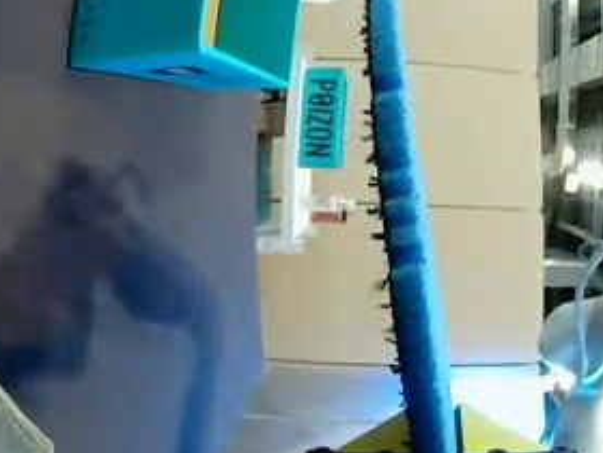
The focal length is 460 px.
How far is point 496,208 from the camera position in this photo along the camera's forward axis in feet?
7.185

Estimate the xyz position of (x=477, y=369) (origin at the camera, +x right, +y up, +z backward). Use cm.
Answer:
(86.0, -73.8, -210.6)

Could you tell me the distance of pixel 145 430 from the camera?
20.44 inches

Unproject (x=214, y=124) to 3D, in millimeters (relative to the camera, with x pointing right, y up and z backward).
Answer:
(-154, 169, -755)

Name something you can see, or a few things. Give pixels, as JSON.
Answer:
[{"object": "insole", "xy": [405, 328]}]

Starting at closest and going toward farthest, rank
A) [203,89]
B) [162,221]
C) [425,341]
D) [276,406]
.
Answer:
1. [425,341]
2. [162,221]
3. [203,89]
4. [276,406]

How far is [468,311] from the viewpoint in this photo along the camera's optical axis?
216.3cm

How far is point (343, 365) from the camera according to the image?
2.251 meters

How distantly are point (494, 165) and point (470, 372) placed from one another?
1.091 meters

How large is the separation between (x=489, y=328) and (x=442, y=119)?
1.132m

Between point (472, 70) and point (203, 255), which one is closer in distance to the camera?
point (203, 255)

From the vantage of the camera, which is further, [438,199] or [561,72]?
[561,72]

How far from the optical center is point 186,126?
648 millimetres

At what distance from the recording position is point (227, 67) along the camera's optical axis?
43.6 centimetres

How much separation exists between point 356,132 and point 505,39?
100.0 centimetres

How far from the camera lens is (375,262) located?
7.304 feet

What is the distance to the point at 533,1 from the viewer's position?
2.186 meters

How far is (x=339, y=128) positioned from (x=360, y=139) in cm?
57.0
